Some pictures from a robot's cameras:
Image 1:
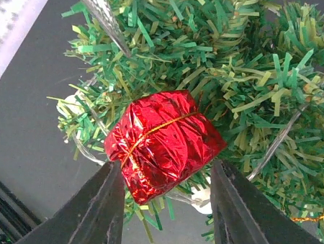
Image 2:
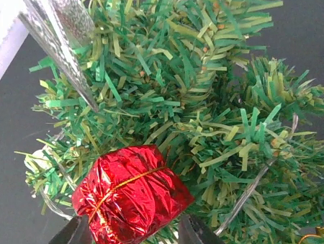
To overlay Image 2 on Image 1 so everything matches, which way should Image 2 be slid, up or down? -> up
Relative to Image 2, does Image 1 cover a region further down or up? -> down
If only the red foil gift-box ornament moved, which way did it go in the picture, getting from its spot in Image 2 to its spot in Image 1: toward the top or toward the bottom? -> toward the top
